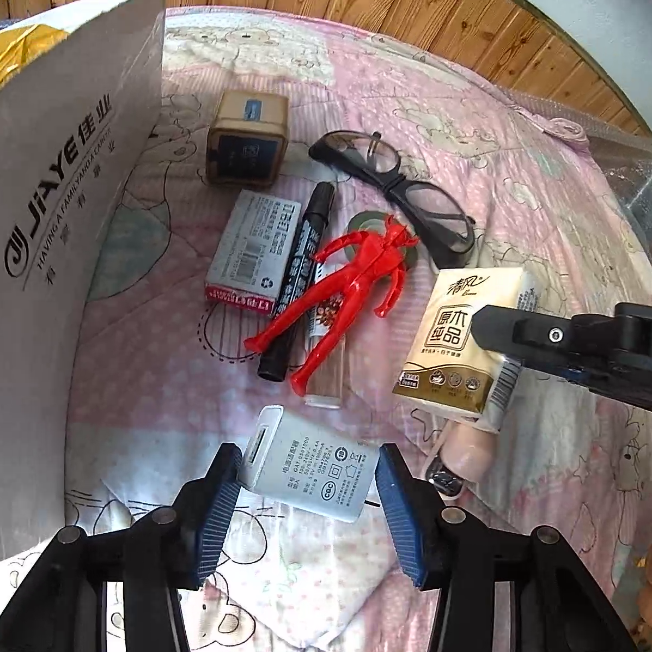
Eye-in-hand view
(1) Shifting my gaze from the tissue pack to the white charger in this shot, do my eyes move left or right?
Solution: left
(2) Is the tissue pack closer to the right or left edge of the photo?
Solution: right
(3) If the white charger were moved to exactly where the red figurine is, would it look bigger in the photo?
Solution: no
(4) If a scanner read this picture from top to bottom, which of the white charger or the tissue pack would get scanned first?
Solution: the tissue pack
